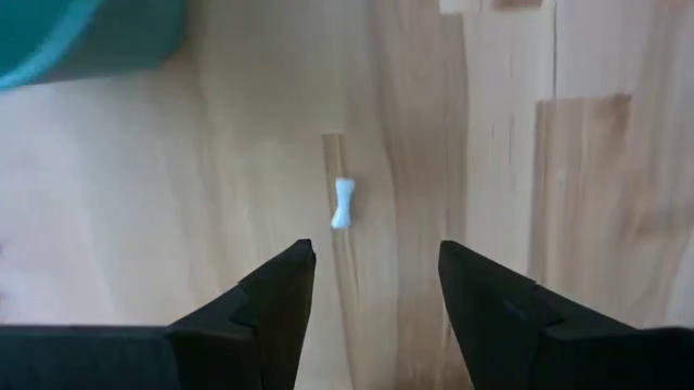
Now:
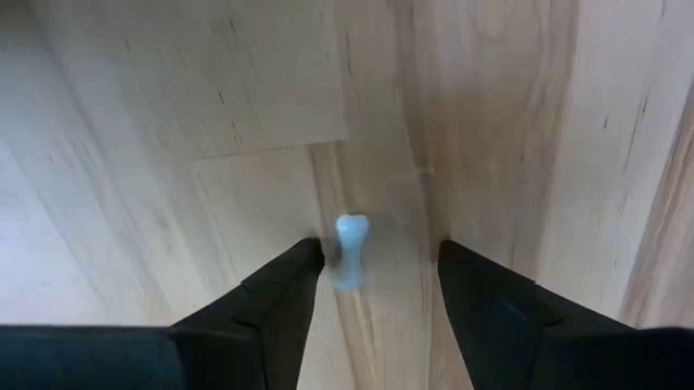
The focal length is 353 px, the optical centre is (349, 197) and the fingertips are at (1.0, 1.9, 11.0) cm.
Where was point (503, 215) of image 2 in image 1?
[440, 185]
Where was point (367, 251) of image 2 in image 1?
[354, 203]
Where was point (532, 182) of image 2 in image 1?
[455, 165]
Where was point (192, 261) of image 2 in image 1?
[248, 213]
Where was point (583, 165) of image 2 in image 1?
[484, 156]
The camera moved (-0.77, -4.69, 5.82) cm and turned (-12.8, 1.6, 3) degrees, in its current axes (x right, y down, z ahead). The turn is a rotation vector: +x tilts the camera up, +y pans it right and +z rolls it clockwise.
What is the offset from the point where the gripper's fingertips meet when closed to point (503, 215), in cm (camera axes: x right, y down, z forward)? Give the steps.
Match in image 1: (440, 185)
Lens distortion: small
With the camera's turn undone = (440, 185) rotated by (12.8, -1.6, -3) degrees = (430, 100)
Shift in y = 100 - 215 = -115 px
Pixels from centre = 100 - 197 = -97 px
Depth = (focal length * move down - pixels from centre * move ahead) / shift = (353 * (-4.69) - (-97) * 5.82) / (-115) = (-1655.57 - (-564.54)) / (-115) = -1091.03 / (-115) = 9.5 cm
Right of the camera = (x - centre x) * depth / focal length = (503 - 349) * 9.5 / 353 = 4.1 cm
Down from the camera = (y - centre y) * depth / focal length = (215 - 197) * 9.5 / 353 = 0.5 cm
Offset = (right, down, depth) - fingertips = (4.1, 0.5, 9.5) - (1.0, 1.9, 11.0) = (3.1, -1.4, -1.5) cm
If I closed now, would that point be between the fingertips? no
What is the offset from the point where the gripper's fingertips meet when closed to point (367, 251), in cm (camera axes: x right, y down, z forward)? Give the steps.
Match in image 1: (354, 203)
Lens distortion: small
With the camera's turn undone = (354, 203) rotated by (12.8, -1.6, -3) degrees = (342, 123)
Shift in y = 123 - 251 = -128 px
Pixels from centre = 123 - 197 = -74 px
Depth = (focal length * move down - pixels from centre * move ahead) / shift = (353 * (-4.69) - (-74) * 5.82) / (-128) = (-1655.57 - (-430.68)) / (-128) = -1224.89 / (-128) = 9.6 cm
Right of the camera = (x - centre x) * depth / focal length = (367 - 349) * 9.6 / 353 = 0.5 cm
Down from the camera = (y - centre y) * depth / focal length = (251 - 197) * 9.6 / 353 = 1.5 cm
Offset = (right, down, depth) - fingertips = (0.5, 1.5, 9.6) - (1.0, 1.9, 11.0) = (-0.5, -0.4, -1.4) cm
If I closed now, would that point be between the fingertips? yes
